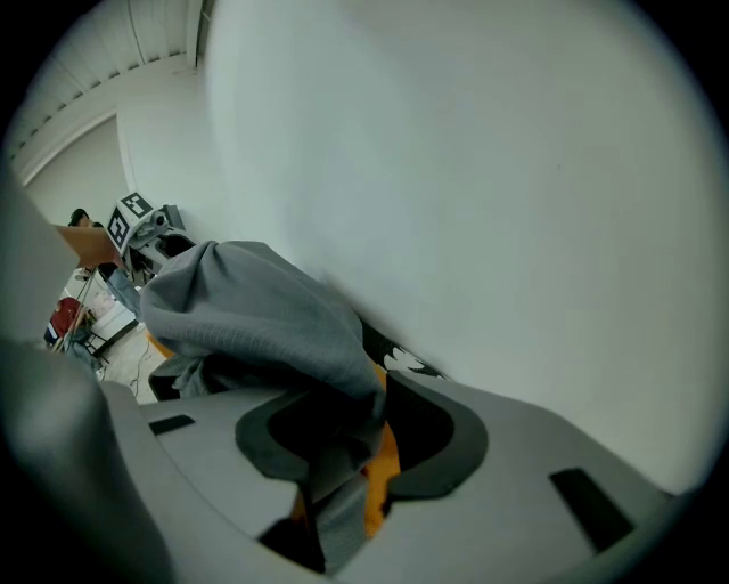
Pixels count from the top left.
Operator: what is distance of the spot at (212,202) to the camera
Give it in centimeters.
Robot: 145.2
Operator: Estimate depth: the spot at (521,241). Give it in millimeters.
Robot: 146
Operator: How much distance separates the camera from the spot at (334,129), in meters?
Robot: 0.238
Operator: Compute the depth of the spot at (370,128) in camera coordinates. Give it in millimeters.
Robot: 201
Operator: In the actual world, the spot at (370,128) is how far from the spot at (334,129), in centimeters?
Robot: 8.5
